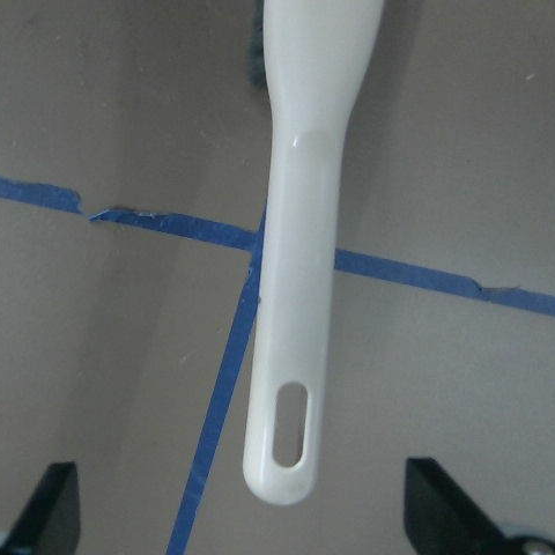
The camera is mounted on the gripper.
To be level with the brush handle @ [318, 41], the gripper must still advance 2.1 centimetres.
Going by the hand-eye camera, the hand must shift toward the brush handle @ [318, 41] up.
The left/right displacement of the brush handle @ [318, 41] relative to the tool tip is 2.5 centimetres right.
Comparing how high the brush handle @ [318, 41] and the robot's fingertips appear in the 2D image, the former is higher.
